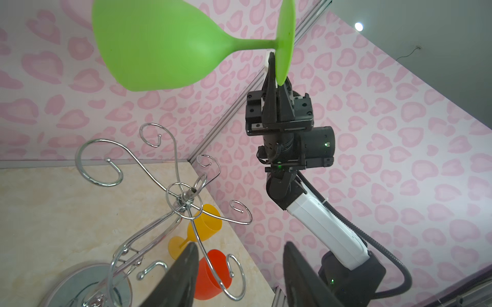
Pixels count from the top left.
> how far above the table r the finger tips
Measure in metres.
0.421 m
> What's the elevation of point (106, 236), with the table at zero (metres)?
0.000 m
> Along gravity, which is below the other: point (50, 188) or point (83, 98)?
Point (50, 188)
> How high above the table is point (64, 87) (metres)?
0.203 m
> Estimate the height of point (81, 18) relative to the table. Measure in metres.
0.348 m
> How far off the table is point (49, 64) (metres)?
0.241 m
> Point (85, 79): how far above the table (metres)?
0.235 m
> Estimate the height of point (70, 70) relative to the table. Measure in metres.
0.244 m
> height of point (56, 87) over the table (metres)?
0.197 m
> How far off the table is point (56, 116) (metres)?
0.125 m
